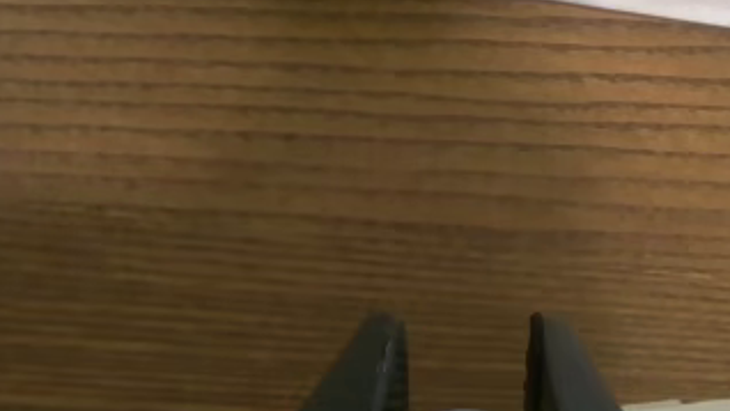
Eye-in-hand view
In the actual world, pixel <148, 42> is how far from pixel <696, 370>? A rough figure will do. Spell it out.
one hundred eighty-four millimetres
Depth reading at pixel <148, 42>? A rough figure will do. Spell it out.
two hundred twenty-nine millimetres
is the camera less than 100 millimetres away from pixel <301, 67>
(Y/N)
N
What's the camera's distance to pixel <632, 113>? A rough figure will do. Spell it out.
two hundred twenty-six millimetres
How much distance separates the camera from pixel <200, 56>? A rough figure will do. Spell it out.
two hundred twenty-eight millimetres
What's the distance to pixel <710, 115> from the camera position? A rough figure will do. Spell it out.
two hundred twenty-seven millimetres
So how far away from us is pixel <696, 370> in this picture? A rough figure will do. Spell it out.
two hundred three millimetres
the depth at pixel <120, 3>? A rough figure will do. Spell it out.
two hundred thirty-three millimetres
